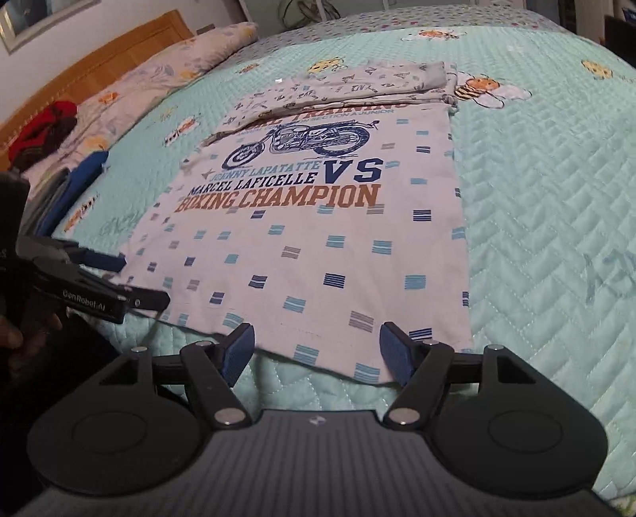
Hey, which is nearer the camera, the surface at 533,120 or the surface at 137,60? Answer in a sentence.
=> Of the surface at 533,120 and the surface at 137,60, the camera is closer to the surface at 533,120.
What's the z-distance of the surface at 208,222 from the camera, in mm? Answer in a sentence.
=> The z-distance from the camera to the surface at 208,222 is 273 mm.
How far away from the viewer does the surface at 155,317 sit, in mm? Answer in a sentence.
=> The z-distance from the camera to the surface at 155,317 is 219 mm.
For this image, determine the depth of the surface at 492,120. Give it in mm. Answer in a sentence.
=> From where the picture was taken, the surface at 492,120 is about 251 mm away.
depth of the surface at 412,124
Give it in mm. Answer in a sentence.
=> The surface at 412,124 sits 275 mm from the camera.
